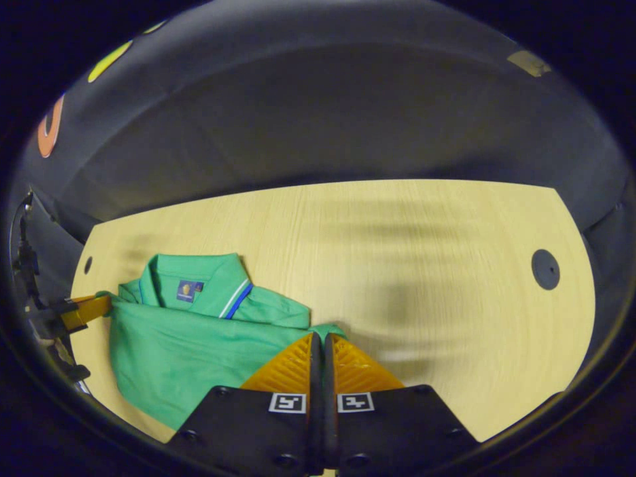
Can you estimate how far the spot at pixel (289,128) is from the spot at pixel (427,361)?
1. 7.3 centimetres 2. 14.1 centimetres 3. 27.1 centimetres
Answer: 3
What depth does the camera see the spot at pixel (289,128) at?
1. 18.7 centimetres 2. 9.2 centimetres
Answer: 1
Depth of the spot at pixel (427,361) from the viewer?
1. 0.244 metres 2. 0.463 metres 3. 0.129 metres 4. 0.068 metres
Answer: 3
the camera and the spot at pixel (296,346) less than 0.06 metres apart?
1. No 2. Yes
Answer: 1
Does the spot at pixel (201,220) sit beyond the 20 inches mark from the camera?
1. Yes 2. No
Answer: 2
